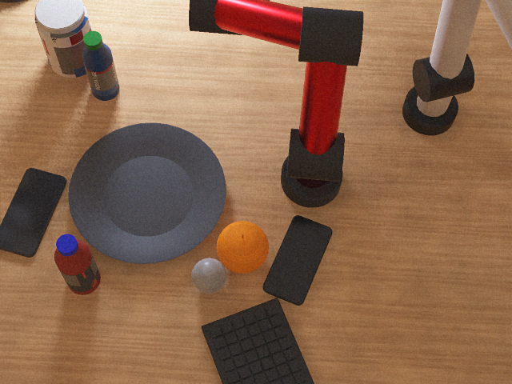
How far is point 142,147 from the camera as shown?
4.711 feet

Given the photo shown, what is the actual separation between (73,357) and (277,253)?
0.36 m

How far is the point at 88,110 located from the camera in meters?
1.48

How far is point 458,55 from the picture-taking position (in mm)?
1300

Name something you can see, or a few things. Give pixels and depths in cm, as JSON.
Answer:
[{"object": "plate", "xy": [147, 193], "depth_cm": 140.3}]

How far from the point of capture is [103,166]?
55.80 inches

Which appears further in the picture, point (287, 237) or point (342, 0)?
point (342, 0)

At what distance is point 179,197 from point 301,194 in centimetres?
20.7

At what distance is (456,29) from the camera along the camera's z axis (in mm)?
1250

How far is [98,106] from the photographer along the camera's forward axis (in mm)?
1481

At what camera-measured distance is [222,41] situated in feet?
5.08

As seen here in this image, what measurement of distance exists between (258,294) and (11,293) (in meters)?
0.40

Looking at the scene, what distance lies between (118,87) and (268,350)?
0.55 m

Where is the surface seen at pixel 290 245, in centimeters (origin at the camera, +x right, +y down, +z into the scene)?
(5.6, 8.8, 136.1)

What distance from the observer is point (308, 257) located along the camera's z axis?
135.2 cm

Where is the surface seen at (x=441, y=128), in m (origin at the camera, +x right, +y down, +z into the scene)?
(0.324, -0.111, 1.444)

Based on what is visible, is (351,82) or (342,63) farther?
(351,82)

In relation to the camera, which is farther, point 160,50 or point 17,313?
point 160,50
